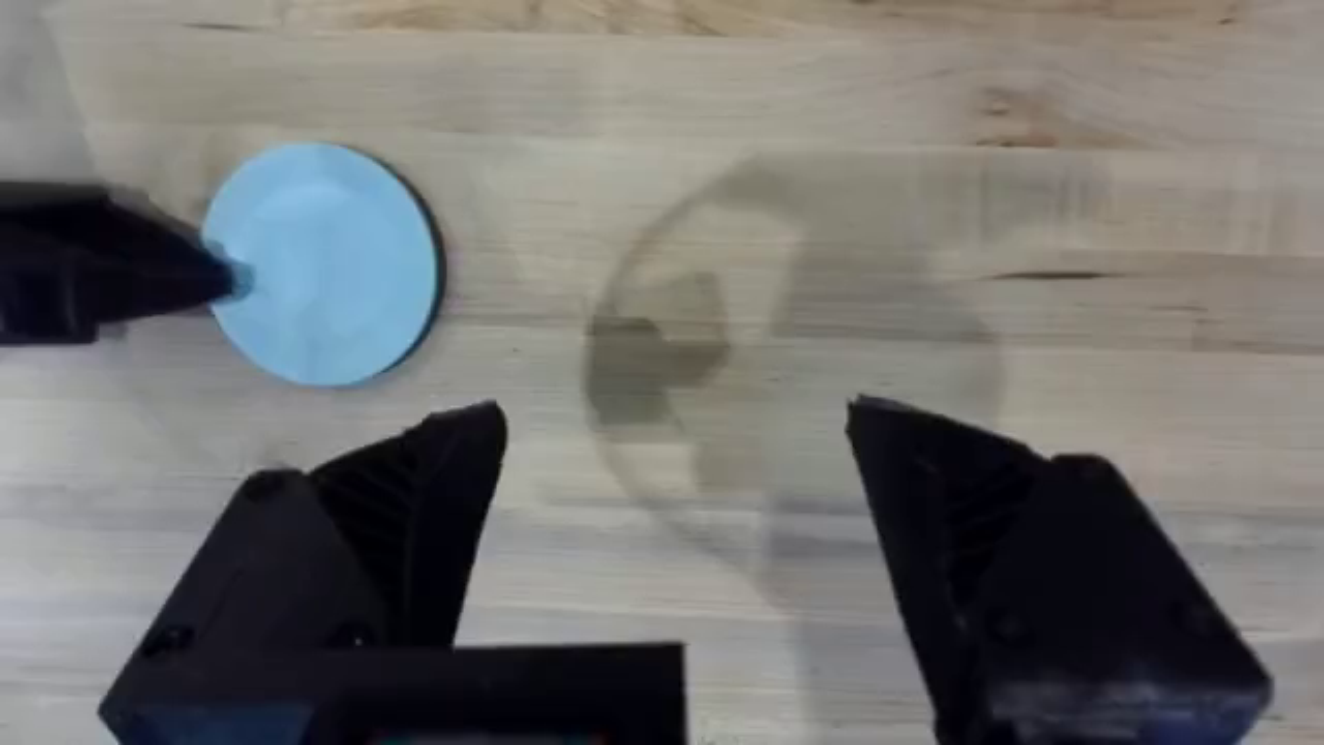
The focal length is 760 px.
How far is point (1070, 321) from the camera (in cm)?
35.8
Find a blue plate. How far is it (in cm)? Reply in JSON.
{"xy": [319, 228], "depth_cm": 36.0}
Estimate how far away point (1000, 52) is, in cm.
34.1
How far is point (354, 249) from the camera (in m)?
0.360
